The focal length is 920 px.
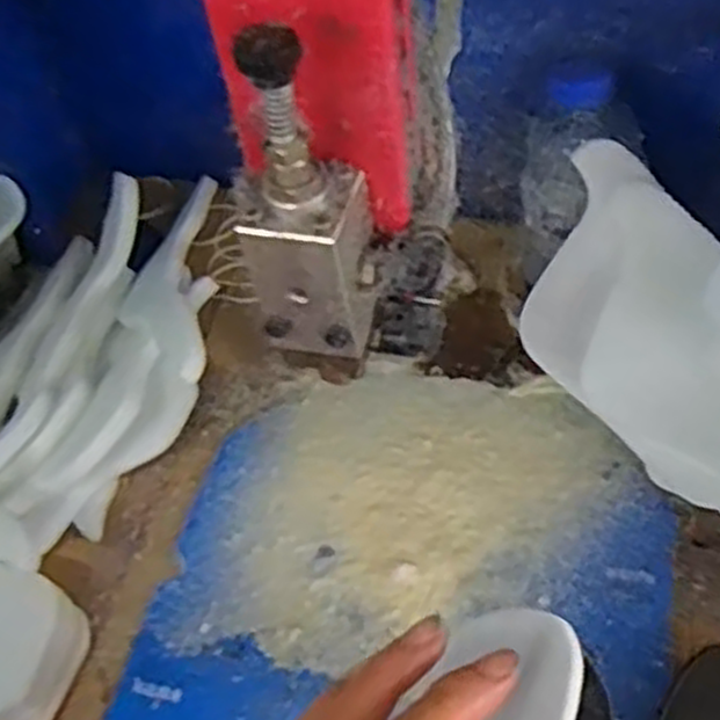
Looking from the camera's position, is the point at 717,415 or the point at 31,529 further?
the point at 31,529

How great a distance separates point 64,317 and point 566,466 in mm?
360

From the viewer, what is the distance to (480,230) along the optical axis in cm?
69.2

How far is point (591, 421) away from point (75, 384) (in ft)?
1.117

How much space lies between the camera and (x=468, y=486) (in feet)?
1.890

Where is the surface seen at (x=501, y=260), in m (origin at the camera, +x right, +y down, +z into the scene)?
(0.110, -0.077, 0.698)

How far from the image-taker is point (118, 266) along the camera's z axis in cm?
67.3

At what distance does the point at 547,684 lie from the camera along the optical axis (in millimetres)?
337

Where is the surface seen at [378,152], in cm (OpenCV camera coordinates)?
(0.7, -6.9, 30.0)

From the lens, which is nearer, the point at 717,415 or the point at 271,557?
the point at 717,415

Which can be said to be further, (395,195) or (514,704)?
(514,704)

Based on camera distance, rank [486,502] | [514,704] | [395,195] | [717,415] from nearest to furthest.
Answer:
[395,195], [514,704], [717,415], [486,502]

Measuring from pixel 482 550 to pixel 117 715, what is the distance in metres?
0.223

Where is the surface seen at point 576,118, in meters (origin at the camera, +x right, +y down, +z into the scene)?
(0.136, -0.151, 0.560)

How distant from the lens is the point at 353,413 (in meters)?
0.620

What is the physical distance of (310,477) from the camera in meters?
0.596

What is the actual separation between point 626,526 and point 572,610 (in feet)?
0.200

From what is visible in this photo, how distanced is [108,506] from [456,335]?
25.9 centimetres

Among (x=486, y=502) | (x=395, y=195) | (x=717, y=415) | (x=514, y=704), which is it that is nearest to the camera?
(x=395, y=195)

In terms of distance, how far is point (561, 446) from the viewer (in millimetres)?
590

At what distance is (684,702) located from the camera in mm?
469

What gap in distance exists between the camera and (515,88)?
2.040 feet

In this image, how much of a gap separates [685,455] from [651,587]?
0.079 m
